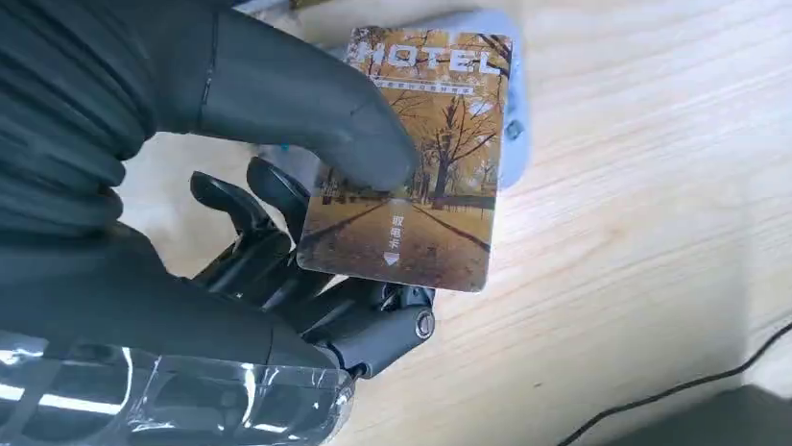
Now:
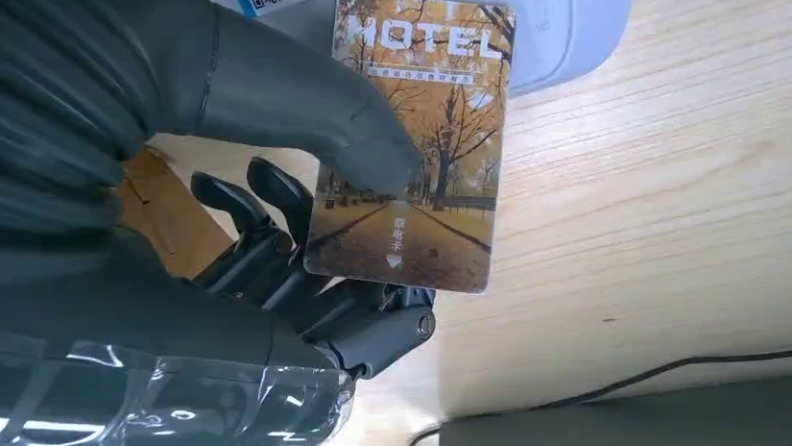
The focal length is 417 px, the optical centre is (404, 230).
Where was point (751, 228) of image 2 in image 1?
[622, 290]
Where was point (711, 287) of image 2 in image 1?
[608, 342]
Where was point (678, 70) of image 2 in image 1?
[560, 182]
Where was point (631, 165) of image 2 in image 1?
[541, 248]
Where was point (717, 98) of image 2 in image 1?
[585, 199]
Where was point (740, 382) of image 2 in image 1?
[644, 428]
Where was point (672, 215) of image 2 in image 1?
[572, 285]
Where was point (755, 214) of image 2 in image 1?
[622, 279]
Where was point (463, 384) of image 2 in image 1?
out of view
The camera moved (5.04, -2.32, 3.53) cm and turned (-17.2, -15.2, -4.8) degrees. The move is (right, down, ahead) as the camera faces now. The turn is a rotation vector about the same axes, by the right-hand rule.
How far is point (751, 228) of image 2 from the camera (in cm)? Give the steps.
Match in image 1: (622, 290)
Lens distortion: small
With the camera's turn undone = (622, 290) rotated by (17.2, 15.2, 4.8) degrees = (787, 190)
Shift in y = 190 - 228 = -38 px
Pixels from centre = 190 - 230 = -40 px
Depth = (focal length × move down - pixels from centre × move ahead) / shift = (417 × (-2.32) - (-40) × 3.53) / (-38) = (-967.44 - (-141.2)) / (-38) = -826.24 / (-38) = 21.7 cm
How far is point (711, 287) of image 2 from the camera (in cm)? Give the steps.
Match in image 1: (608, 342)
Lens distortion: small
With the camera's turn undone = (608, 342) rotated by (17.2, 15.2, 4.8) degrees = (749, 246)
Shift in y = 246 - 287 = -41 px
Pixels from centre = 246 - 230 = 16 px
Depth = (focal length × move down - pixels from centre × move ahead) / shift = (417 × (-2.32) - 16 × 3.53) / (-41) = (-967.44 - 56.48) / (-41) = -1023.92 / (-41) = 25.0 cm
